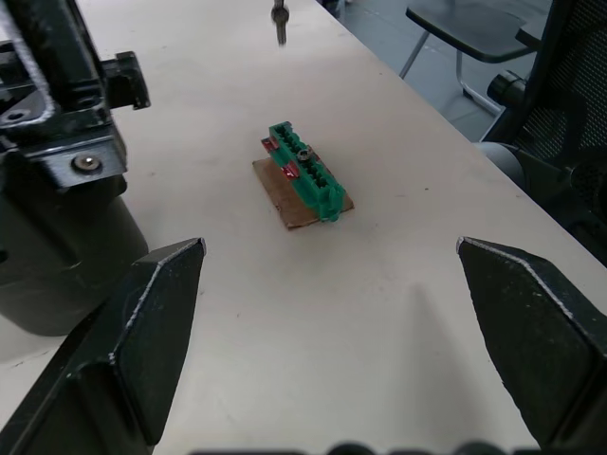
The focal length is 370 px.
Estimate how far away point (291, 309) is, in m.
0.117
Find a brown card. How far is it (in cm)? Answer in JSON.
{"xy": [296, 215], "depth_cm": 14.1}
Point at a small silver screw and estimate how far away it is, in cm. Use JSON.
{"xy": [85, 163], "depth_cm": 7.9}
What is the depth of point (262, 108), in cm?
18.4
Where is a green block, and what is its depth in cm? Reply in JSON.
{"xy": [317, 187], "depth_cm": 13.2}
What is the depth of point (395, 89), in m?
0.190
